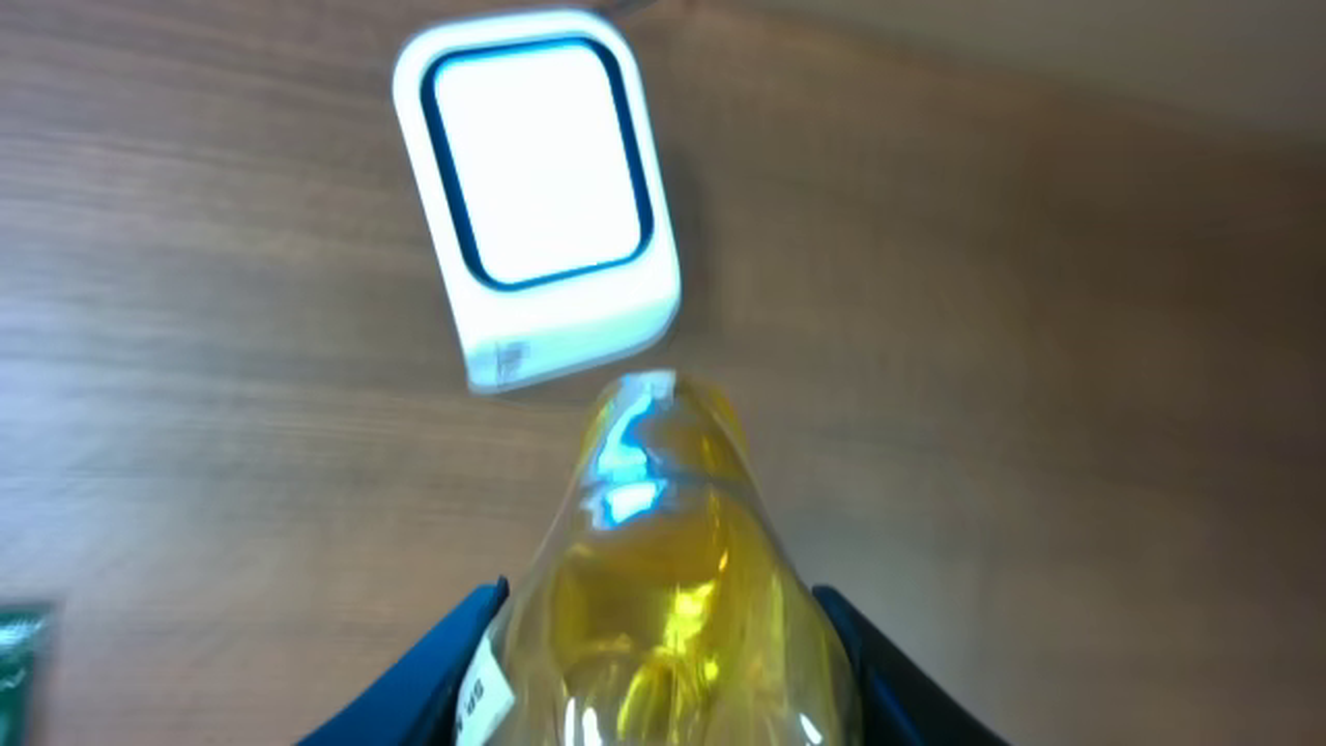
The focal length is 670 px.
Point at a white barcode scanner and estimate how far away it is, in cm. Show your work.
Location: (519, 92)
Edges: (427, 219), (656, 159)
Size in the image = sqrt((656 - 427)**2 + (219 - 159)**2) = 237 px
Real size ~ 8.8 cm
Distance = focal length * real size / size in the image = 670 * 8.8 / 237 = 24.9 cm
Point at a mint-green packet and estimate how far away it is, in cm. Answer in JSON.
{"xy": [34, 614], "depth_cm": 24.2}
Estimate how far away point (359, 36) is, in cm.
31.4
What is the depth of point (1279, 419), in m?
0.42
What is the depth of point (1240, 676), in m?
0.38
